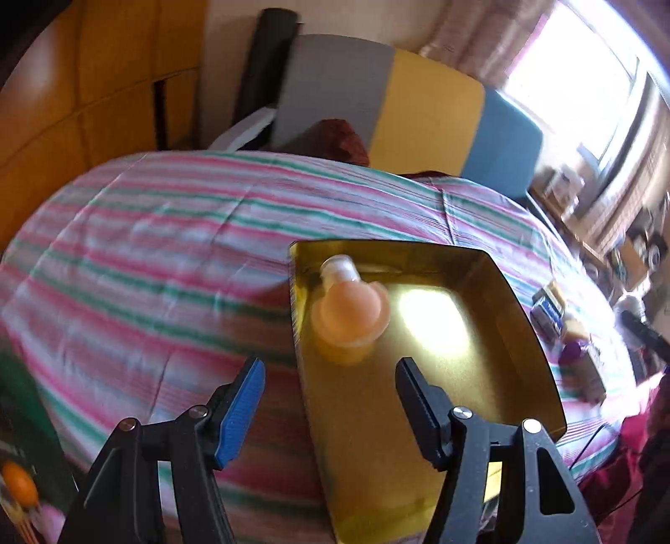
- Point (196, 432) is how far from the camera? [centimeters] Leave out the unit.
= 6.4
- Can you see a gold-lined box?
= yep
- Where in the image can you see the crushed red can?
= not visible
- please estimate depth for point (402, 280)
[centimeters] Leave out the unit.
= 32.1
